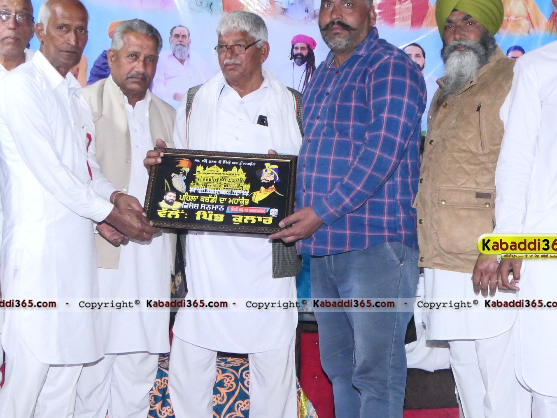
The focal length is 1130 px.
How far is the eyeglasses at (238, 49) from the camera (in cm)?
379.0
